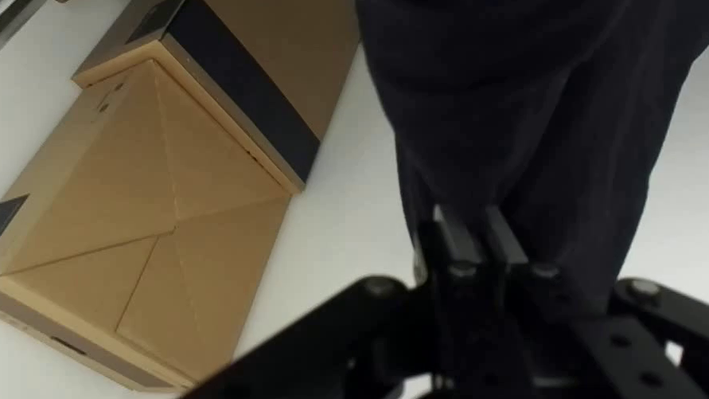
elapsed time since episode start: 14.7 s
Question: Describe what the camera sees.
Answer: A dark gripper is at a piece of black fabric over a white surface, with brown cardboard boxes off to the left.

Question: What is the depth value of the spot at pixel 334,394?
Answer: 103 mm

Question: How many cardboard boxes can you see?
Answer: Two

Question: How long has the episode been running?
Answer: It has been running for 14.7 s.

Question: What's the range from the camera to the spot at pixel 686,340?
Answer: 111 mm

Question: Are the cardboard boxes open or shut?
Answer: Shut

